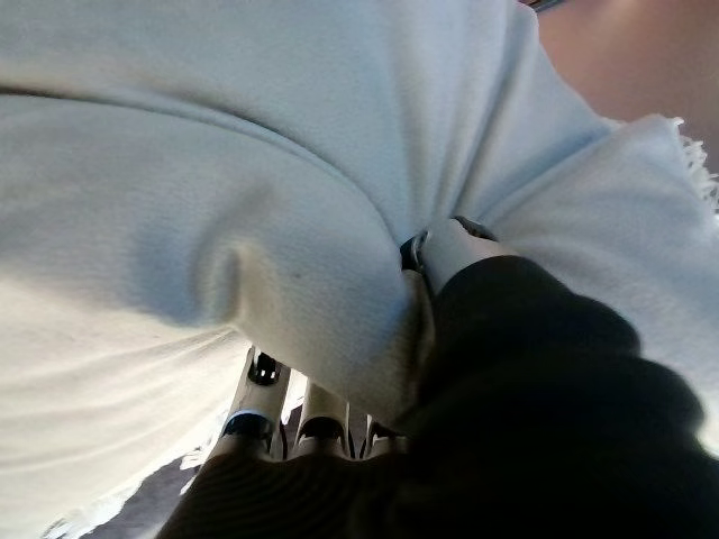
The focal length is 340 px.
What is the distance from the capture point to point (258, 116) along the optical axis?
0.259 ft

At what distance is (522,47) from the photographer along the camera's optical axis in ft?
0.358

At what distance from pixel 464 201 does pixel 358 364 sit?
64 millimetres

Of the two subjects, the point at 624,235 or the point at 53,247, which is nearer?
the point at 53,247

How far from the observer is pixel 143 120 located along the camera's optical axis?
0.233ft

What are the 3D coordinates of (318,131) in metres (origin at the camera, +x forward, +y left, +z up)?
(0.084, 0.010, 0.035)

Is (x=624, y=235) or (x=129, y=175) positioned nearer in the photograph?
(x=129, y=175)

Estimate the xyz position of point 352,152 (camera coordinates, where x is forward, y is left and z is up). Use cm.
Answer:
(8.8, 0.1, 3.1)

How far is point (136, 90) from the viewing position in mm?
72

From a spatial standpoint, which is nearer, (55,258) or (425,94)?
(55,258)

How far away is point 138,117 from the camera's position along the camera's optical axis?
0.233 ft

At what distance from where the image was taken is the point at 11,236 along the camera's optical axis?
64 mm

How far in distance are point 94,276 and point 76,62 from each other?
0.143ft

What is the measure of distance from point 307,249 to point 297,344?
0.067 ft

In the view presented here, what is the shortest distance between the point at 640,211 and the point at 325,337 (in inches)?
3.65

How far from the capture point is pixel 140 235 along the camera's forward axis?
2.66 inches

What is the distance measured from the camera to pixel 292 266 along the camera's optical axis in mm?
70

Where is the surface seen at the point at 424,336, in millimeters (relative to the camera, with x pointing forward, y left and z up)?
(73, -14, -13)

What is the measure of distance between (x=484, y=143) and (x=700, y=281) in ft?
0.218

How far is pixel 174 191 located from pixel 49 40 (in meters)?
0.038

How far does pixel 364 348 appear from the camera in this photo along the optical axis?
72 millimetres
